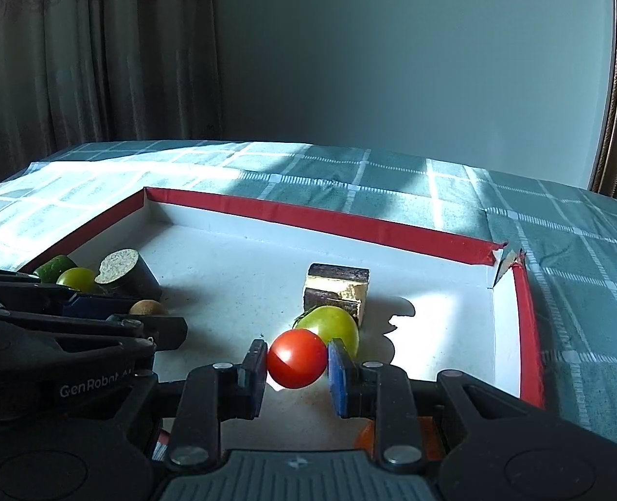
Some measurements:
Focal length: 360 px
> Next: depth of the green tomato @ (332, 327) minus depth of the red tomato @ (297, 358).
4.2cm
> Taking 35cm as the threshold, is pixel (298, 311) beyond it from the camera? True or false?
false
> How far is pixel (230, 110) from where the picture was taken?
121.8cm
